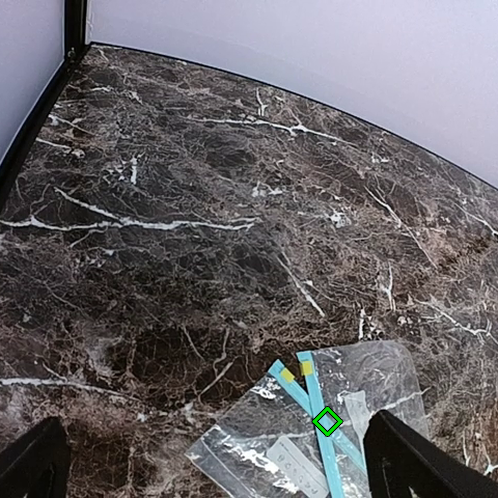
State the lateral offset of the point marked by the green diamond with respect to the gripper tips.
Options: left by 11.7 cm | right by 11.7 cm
right by 11.7 cm
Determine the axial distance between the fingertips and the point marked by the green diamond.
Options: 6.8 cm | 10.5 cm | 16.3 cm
16.3 cm
